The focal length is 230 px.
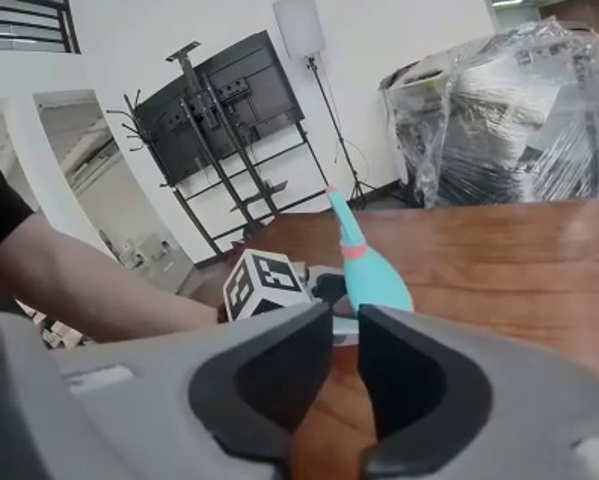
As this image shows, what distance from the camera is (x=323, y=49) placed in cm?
116.6

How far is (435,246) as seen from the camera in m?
0.370

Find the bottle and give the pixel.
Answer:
(371, 281)

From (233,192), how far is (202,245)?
1.004 meters

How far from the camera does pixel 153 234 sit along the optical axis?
3.758 meters

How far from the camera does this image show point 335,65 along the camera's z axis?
4.269ft

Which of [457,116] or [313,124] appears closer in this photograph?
[457,116]

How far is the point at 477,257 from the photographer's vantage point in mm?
303

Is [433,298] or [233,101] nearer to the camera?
[433,298]

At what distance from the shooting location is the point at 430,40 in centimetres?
115.8

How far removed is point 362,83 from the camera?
136.0 cm

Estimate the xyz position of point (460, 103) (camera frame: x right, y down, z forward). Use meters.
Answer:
(0.354, -0.294, 0.364)

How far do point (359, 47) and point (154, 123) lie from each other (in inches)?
62.60

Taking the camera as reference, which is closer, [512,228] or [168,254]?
[512,228]

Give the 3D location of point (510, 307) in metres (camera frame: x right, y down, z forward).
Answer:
(0.262, 0.103, 0.221)

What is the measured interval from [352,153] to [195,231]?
167.1 centimetres

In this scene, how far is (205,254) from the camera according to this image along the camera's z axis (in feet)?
7.895

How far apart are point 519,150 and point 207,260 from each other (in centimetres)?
260.5
